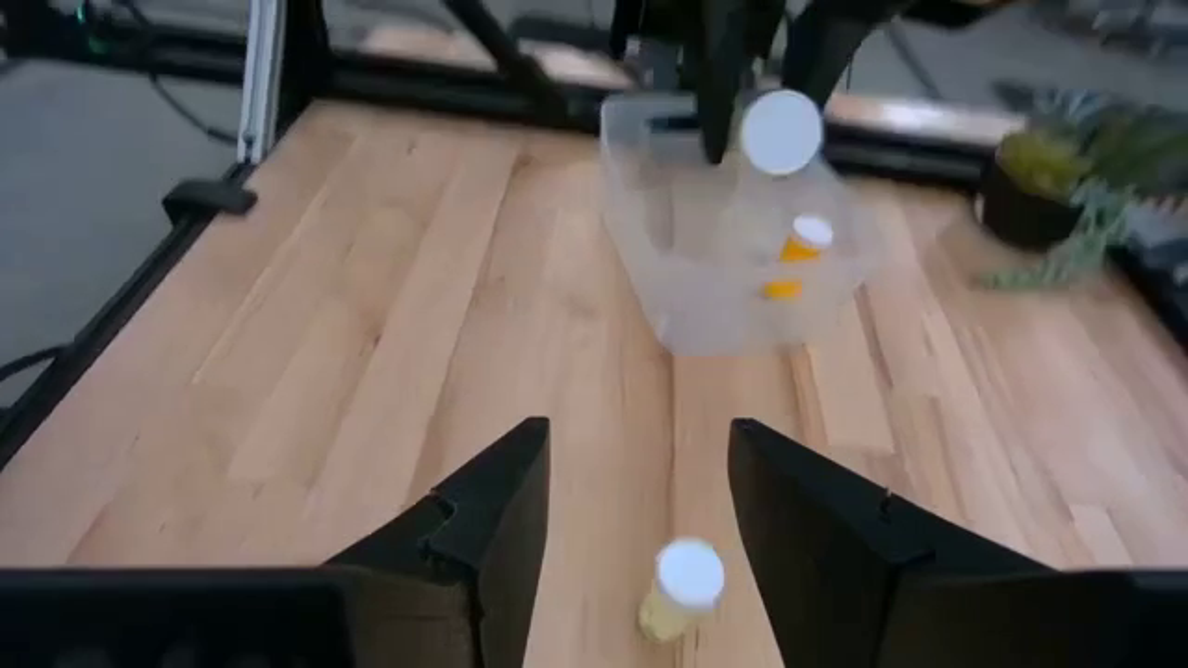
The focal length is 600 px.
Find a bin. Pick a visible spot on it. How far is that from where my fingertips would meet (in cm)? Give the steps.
Where the fingertips would meet: at (647, 440), depth ≈ 10.9 cm
Bin: at (745, 279), depth ≈ 33.7 cm
Ahead = object depth - fingertip depth = 33.7 - 10.9 = 22.8 cm
Right of the fingertips ≈ 7.7 cm
Down from the fingertips ≈ -5.1 cm
Total distance = √(ahead² + right² + down²) = √(22.8² + 7.7² + (-5.1)²) = 24.6 cm
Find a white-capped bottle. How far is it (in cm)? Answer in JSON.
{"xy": [685, 585], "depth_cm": 23.0}
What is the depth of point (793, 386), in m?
0.383
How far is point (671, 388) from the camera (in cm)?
37.1
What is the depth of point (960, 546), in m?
0.062
